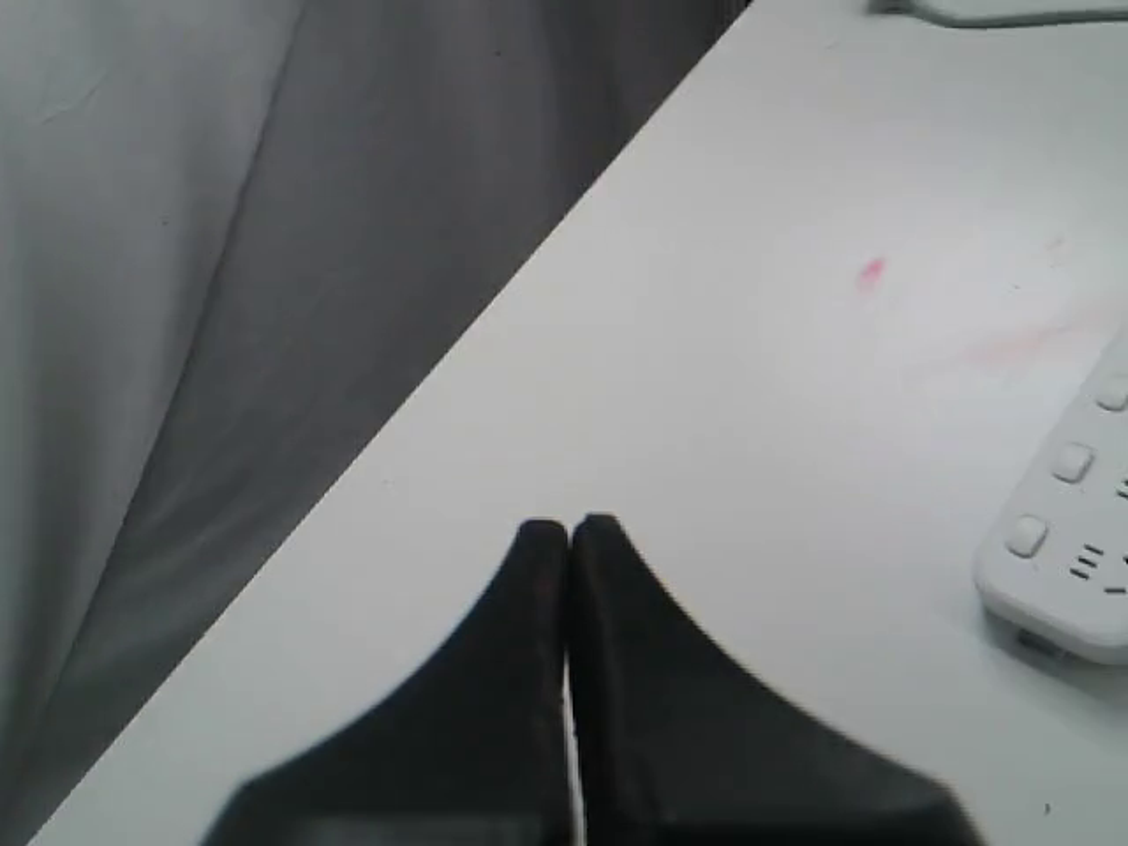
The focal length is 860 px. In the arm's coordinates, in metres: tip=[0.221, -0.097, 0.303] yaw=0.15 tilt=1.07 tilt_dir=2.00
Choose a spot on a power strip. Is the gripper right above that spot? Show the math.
Power strip: pixel (1067, 538)
Spot straight below the gripper: below the picture
Gap right in the picture ≈ 0.095 m
Gap up in the picture ≈ 0.130 m
Picture right, in the arm's axes = (cos(yaw), sin(yaw)) = (cos(0.15), sin(0.15)) = (0.989, 0.149)
Picture up, in the arm's axes = (-sin(yaw), cos(yaw)) = (-0.149, 0.989)
Move = gap right * picture right + gap up * picture up = 0.095 * (0.989, 0.149) + 0.130 * (-0.149, 0.989) = (0.075, 0.143) m
New position = tip + move = (0.221, -0.097) + (0.075, 0.143) = (0.296, 0.046) m
Distance to move = sqrt(0.075^2 + 0.143^2) = 0.161 m
Lined up (within 0.02 m)? 0.161 >= 0.02, so no
